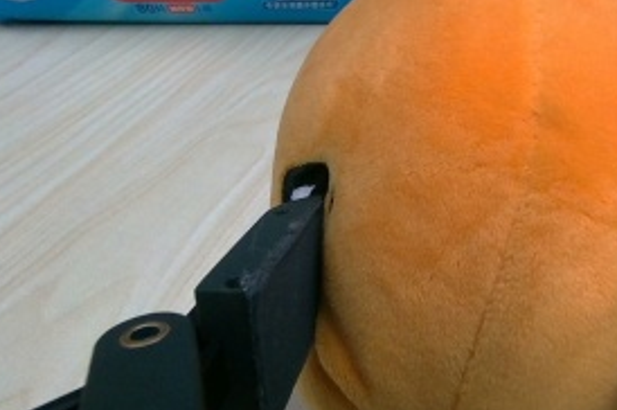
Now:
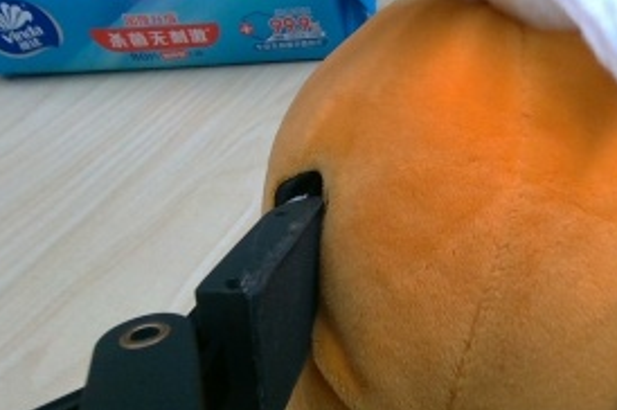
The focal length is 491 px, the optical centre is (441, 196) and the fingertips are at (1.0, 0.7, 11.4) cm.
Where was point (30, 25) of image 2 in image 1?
out of view
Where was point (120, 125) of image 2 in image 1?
[125, 74]
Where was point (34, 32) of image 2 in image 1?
out of view
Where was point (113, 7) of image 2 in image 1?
out of view
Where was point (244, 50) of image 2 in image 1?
[253, 8]
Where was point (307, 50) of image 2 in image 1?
[316, 12]
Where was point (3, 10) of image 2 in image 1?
out of view
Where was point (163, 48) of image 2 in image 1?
[170, 0]
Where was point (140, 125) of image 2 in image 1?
[147, 75]
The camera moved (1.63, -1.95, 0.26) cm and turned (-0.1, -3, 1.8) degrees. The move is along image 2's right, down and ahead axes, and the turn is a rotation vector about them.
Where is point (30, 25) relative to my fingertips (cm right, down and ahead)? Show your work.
In image 1: out of view, so can't triangulate
Depth ≈ 23.4 cm
Right of the camera ≈ -19.8 cm
Down from the camera ≈ -8.2 cm
Offset = (right, down, depth) − fingertips = (-19.8, -8.2, 23.4) − (1.0, 0.7, 11.4) = (-20.8, -8.9, 12.0) cm
Would closing now pinch that exact spot? no
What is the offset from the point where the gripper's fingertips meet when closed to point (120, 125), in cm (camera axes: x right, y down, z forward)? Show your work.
In image 1: (125, 74)
Lens distortion: small
Corrected for the turn = (125, 74) rotated by (0.1, 3, -1.8) degrees = (157, 86)
Disparity in y = 86 − 125 = -39 px
Pixels from centre = 86 − 196 = -110 px
Depth = (focal length × move down − pixels from centre × move ahead) / disparity = (491 × (-1.95) − (-110) × 0.26) / (-39) = (-957.45 − (-28.6)) / (-39) = -928.85 / (-39) = 23.8 cm
Right of the camera ≈ -15.7 cm
Down from the camera ≈ -3.5 cm
Offset = (right, down, depth) − fingertips = (-15.7, -3.5, 23.8) − (1.0, 0.7, 11.4) = (-16.7, -4.2, 12.4) cm
Would closing now pinch that exact spot? no
